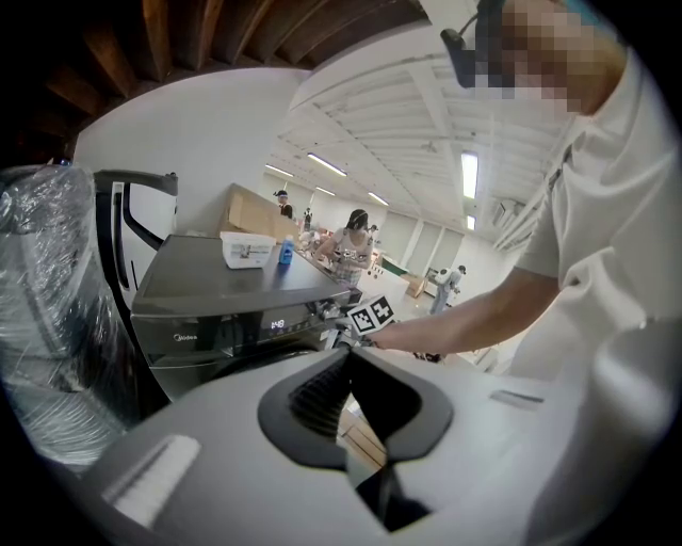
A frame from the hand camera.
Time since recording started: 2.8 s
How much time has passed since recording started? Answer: 2.8 seconds have passed since recording started.
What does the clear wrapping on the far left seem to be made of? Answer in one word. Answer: Plastic
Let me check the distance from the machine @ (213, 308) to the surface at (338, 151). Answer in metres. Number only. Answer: 4.06
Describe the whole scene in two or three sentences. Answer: A dark front-loading appliance with a lit display stands near a white wall, with a white tub, a blue bottle and a cardboard box on or near its top. Someone in a white top reaches in from the right, and gripper jaws are visible at the bottom. Behind them, several people are in a large room with a white ceiling and strip lights.
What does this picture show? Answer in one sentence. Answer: A fisheye view of a large, bright room where a person in a white top reaches toward a dark Midea appliance, with other people in the background.
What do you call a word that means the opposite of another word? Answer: An antonym
